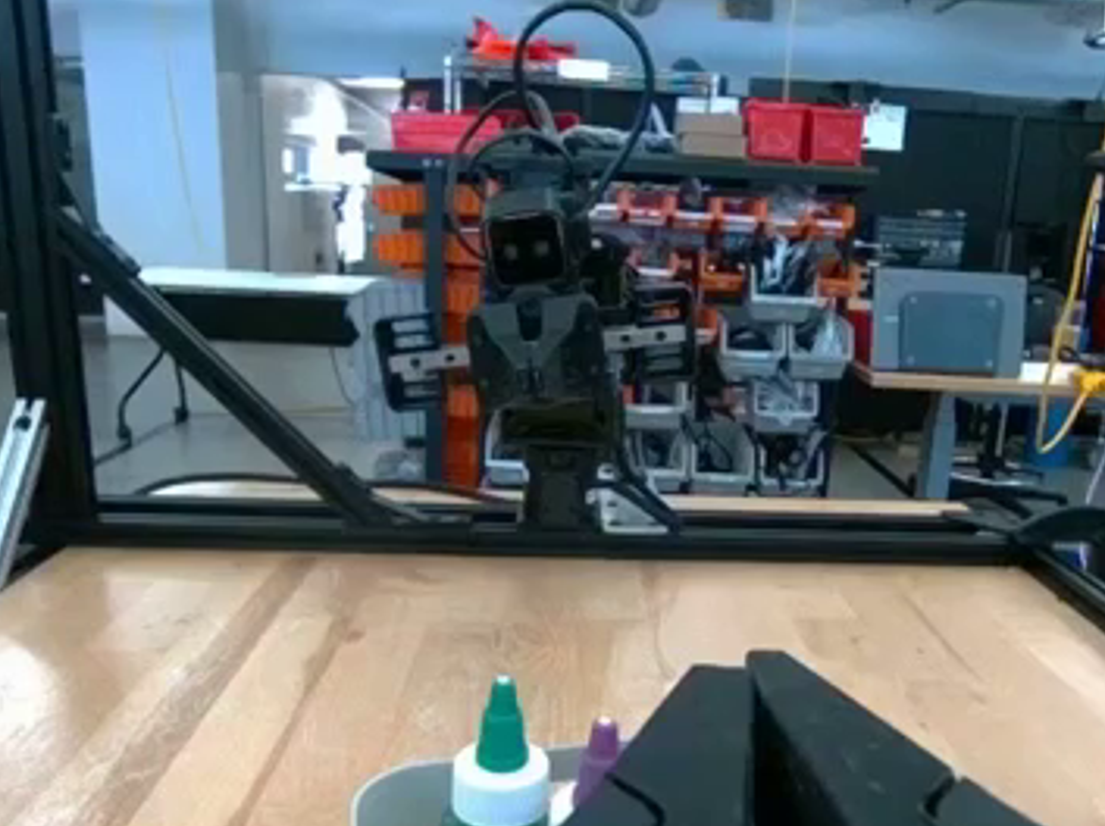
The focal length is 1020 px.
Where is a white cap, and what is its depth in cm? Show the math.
Location: (499, 802)
Edges: (452, 788), (549, 788)
Size in pixels = 549 - 452 = 97 px
Physical size ≈ 2.7 cm
Distance = focal length × physical size / size in pixels = 1020 × 2.7 / 97 = 28.4 cm
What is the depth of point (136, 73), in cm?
442.0
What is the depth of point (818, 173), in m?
2.19
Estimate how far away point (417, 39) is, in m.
4.50
